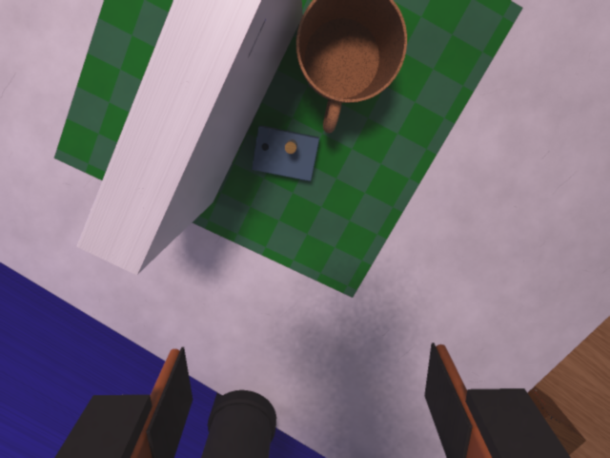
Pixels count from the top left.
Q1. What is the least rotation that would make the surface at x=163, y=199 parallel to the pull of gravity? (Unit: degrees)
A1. 89

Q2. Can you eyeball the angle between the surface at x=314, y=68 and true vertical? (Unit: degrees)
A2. 90

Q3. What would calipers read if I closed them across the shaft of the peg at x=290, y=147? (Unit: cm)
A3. 1.1

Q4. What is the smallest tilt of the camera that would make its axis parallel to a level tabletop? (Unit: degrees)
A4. 73

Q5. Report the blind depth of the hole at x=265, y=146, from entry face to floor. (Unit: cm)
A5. 1.1

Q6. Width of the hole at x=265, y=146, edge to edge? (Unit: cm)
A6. 0.8

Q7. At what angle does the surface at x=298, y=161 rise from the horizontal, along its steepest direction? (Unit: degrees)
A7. 0

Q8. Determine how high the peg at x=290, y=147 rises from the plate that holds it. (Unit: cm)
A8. 3.4

